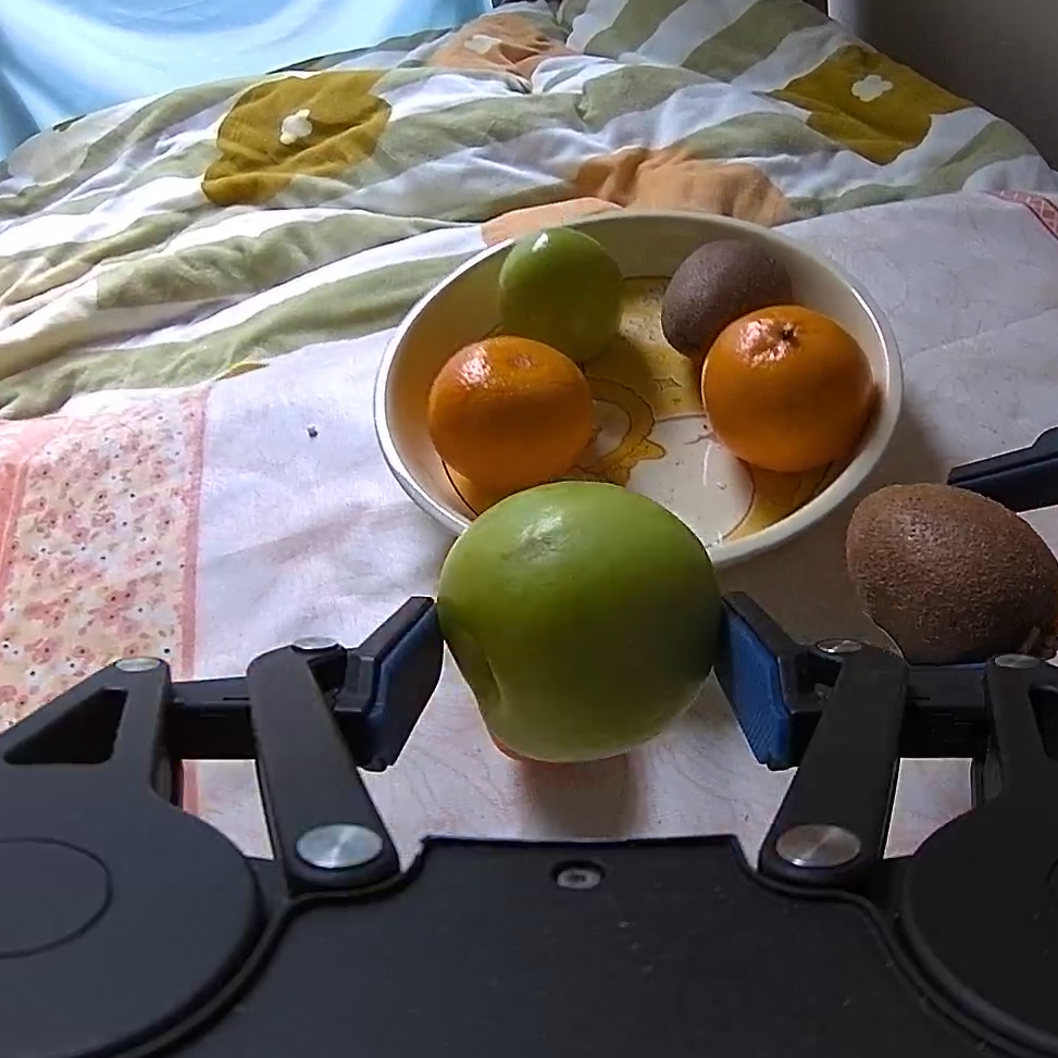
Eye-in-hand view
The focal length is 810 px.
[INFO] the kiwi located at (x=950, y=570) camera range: 17 cm.
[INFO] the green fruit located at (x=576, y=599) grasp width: 5 cm.
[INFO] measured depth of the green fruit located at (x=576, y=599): 13 cm.
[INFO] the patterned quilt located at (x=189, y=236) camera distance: 82 cm.
